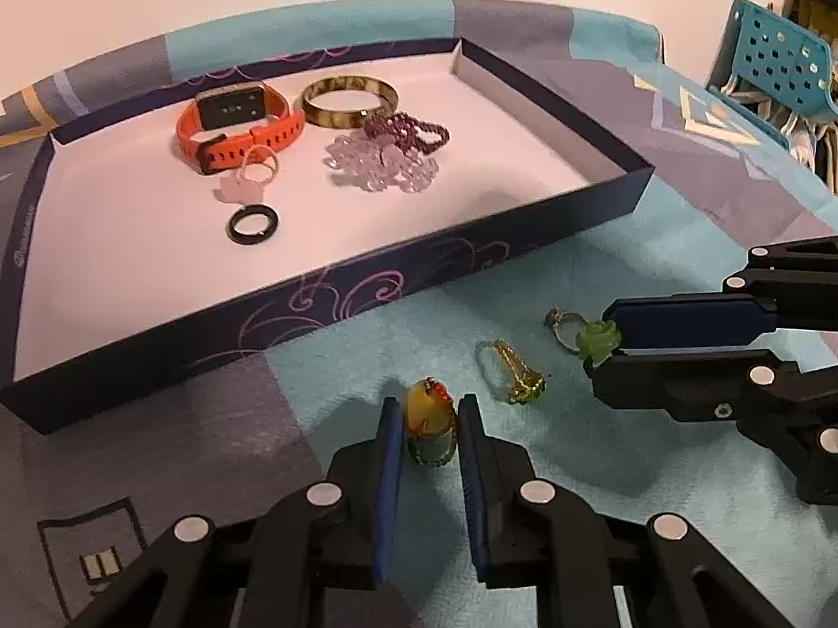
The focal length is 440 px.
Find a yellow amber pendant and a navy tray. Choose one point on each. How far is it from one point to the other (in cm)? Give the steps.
Yellow amber pendant: pixel (429, 419), depth ≈ 12.1 cm
Navy tray: pixel (282, 323), depth ≈ 13.7 cm
Offset in the image plane ≈ 5.5 cm
Depth offset = 13.7 − 12.1 = 1.6 cm
Distance = √(offset in the image plane² + depth offset²) = √(5.5² + 1.6²) = 5.7 cm
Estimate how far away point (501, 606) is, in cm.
10.0
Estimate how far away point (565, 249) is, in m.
0.193
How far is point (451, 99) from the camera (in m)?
0.275
